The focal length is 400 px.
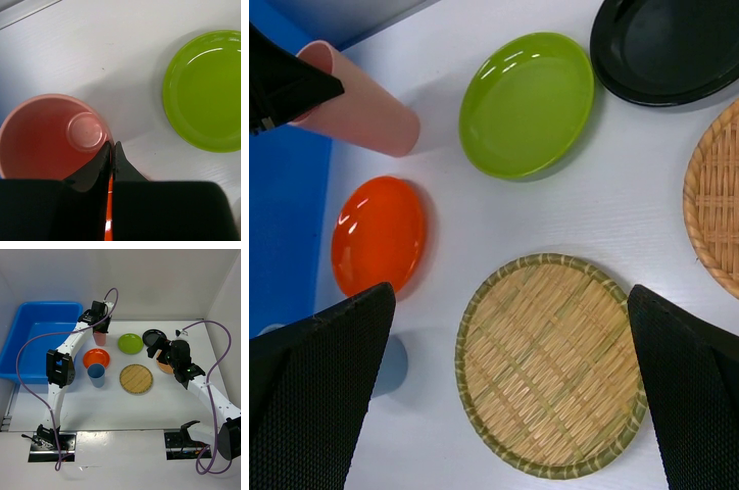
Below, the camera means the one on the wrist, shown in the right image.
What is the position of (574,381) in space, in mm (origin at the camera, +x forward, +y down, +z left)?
(321, 111, -65)

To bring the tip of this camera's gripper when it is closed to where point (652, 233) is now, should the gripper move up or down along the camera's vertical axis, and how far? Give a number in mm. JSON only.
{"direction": "up", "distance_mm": 27}

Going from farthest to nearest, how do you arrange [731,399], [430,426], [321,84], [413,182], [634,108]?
[413,182] > [430,426] > [321,84] > [634,108] > [731,399]

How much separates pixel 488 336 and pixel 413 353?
11.0cm

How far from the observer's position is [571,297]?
0.330 m

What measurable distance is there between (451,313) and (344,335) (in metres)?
0.305

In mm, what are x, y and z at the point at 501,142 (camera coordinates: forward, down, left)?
(407, -104, -8)

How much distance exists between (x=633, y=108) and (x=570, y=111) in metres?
0.058

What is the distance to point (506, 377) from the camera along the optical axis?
13.93 inches

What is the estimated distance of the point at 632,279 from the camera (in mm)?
316

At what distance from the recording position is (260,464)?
0.080 meters

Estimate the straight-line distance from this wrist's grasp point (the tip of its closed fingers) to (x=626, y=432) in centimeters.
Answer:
19.8

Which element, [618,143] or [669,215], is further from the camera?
[618,143]

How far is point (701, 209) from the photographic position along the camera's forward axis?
278mm

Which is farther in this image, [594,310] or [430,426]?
[430,426]

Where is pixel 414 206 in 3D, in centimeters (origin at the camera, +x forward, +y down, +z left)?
(45.1, -4.3, 8.7)

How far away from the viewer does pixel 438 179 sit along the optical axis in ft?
1.496

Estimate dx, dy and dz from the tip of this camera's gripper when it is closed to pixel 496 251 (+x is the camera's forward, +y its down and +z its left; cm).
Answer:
(24.6, -1.2, 0.3)

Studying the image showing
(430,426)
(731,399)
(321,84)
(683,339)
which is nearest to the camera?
(731,399)

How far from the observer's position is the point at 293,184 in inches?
20.32

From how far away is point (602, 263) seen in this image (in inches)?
13.11

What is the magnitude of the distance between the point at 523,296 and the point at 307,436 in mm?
270

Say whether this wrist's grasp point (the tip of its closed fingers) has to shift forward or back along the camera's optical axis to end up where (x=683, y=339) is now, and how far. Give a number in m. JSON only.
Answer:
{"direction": "back", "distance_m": 0.055}

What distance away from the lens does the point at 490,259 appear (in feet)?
1.306

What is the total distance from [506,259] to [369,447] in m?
0.260

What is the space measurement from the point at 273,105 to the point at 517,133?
211mm

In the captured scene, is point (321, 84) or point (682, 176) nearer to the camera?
point (682, 176)
